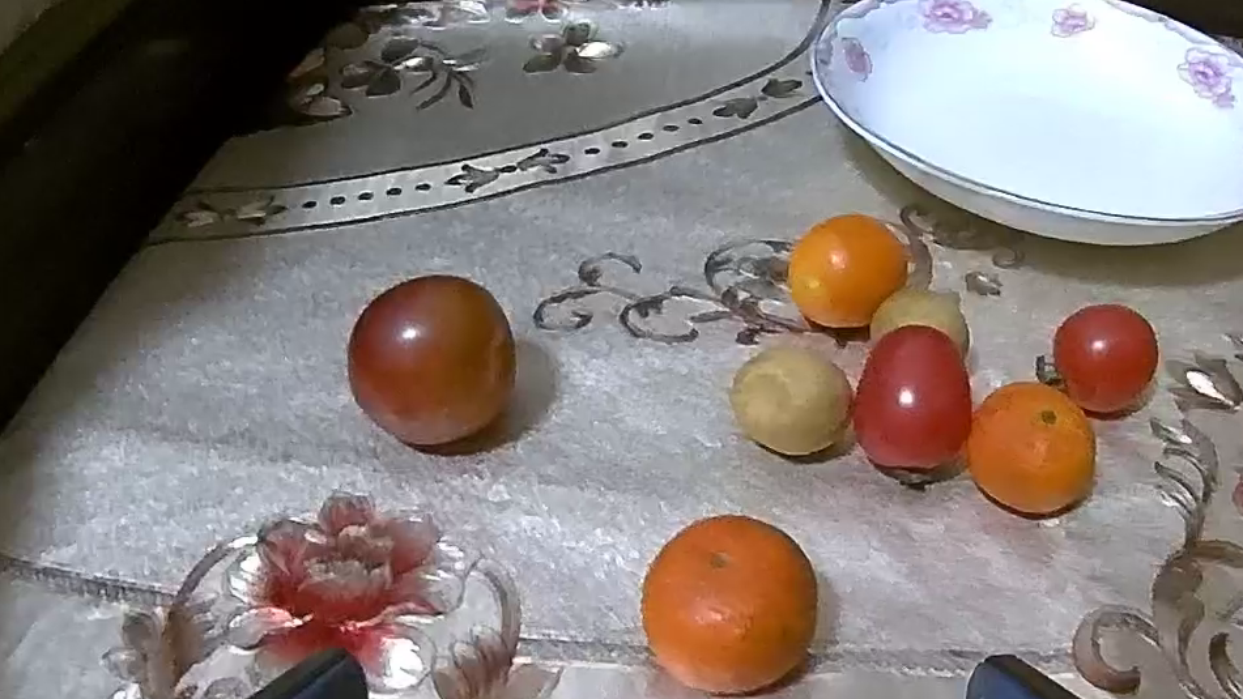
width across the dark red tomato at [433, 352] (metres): 0.040
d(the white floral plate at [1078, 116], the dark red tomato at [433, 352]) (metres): 0.262
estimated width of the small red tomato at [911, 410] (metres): 0.027
